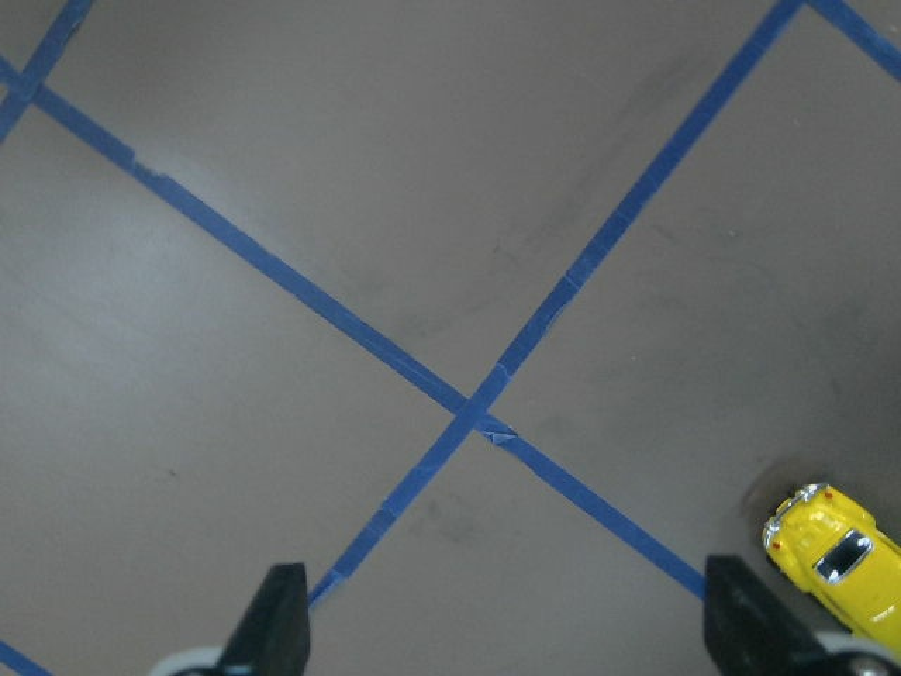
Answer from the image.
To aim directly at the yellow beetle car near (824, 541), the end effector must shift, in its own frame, down.
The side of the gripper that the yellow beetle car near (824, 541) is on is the right.
